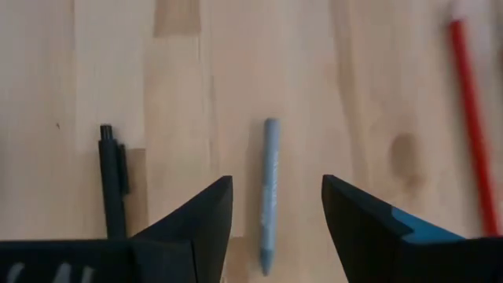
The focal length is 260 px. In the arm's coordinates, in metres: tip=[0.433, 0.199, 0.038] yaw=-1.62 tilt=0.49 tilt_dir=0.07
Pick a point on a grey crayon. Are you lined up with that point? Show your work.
Grey crayon: at (270, 192)
Where the gripper would land: (278, 182)
Gap right in the image ≈ -0.004 m
Gap up in the image ≈ -0.006 m
Image right, in the arm's axes = (cos(yaw), sin(yaw)) = (cos(-1.62), sin(-1.62)) = (-0.049, -0.999)
Image up, in the arm's axes = (-sin(yaw), cos(yaw)) = (0.999, -0.049)
Move = gap right × image right + gap up × image up = -0.004 × (-0.049, -0.999) + (-0.006) × (0.999, -0.049) = (-0.006, 0.004) m
Target = tip + move = (0.433, 0.199) + (-0.006, 0.004) = (0.427, 0.203) m
Length of the move = √((-0.006)² + 0.004²) = 0.007 m
Lined up (within 0.02 m)? 0.007 < 0.02, so yes
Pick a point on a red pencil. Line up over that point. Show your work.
Red pencil: at (473, 118)
Where the gripper would land: (278, 182)
Gap right in the image ≈ 0.112 m
Gap up in the image ≈ 0.036 m
Image right, in the arm's axes = (cos(yaw), sin(yaw)) = (cos(-1.62), sin(-1.62)) = (-0.049, -0.999)
Image up, in the arm's axes = (-sin(yaw), cos(yaw)) = (0.999, -0.049)
Move = gap right × image right + gap up × image up = 0.112 × (-0.049, -0.999) + 0.036 × (0.999, -0.049) = (0.030, -0.114) m
Target = tip + move = (0.433, 0.199) + (0.030, -0.114) = (0.463, 0.085) m
Length of the move = √(0.030² + (-0.114)²) = 0.118 m
Lined up before the move (within 0.02 m)? 0.118 ≥ 0.02, so no
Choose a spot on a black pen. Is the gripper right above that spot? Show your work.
Black pen: at (111, 185)
Where the gripper would land: (278, 182)
Gap right in the image ≈ -0.093 m
Gap up in the image ≈ -0.002 m
Image right, in the arm's axes = (cos(yaw), sin(yaw)) = (cos(-1.62), sin(-1.62)) = (-0.049, -0.999)
Image up, in the arm's axes = (-sin(yaw), cos(yaw)) = (0.999, -0.049)
Move = gap right × image right + gap up × image up = -0.093 × (-0.049, -0.999) + (-0.002) × (0.999, -0.049) = (0.003, 0.093) m
Target = tip + move = (0.433, 0.199) + (0.003, 0.093) = (0.436, 0.292) m
Length of the move = √(0.003² + 0.093²) = 0.093 m
Lined up (within 0.02 m)? 0.093 ≥ 0.02, so no
